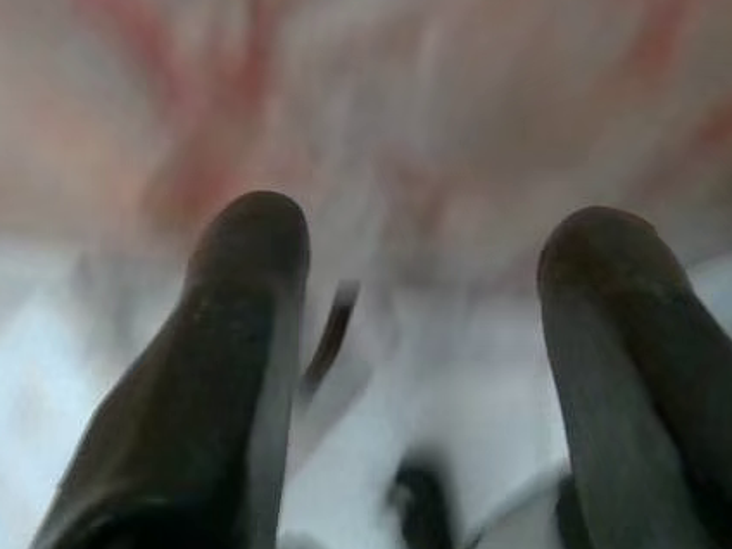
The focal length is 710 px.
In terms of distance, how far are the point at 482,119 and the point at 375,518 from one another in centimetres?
57.0

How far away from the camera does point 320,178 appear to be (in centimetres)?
35.0

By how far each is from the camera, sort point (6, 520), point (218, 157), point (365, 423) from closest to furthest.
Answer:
point (218, 157)
point (6, 520)
point (365, 423)

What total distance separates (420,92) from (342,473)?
1.859 feet

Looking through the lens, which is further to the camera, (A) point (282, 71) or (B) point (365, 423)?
(B) point (365, 423)

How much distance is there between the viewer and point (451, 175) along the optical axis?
351 millimetres

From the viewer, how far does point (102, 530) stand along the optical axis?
0.266 ft

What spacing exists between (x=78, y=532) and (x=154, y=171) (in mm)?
274

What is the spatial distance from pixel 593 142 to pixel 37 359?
589 mm

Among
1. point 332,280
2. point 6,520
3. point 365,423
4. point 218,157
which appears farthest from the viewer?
point 365,423

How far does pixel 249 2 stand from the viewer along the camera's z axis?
0.225 metres

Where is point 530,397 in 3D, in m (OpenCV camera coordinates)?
(0.206, 0.153, 0.882)

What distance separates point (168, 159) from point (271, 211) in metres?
0.229

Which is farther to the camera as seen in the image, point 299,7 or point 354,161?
point 354,161

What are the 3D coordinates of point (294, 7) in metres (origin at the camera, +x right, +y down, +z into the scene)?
(-0.024, -0.089, 0.227)

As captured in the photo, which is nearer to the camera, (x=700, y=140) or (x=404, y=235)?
(x=700, y=140)

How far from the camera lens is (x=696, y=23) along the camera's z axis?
0.243 m

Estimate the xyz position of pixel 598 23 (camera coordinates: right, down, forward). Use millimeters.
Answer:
(83, -89, 240)

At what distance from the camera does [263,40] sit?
0.243 m

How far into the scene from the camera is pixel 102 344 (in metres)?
0.719

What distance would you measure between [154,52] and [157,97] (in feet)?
0.098

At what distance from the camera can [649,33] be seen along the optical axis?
0.247 m

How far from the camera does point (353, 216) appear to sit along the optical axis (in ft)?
1.306
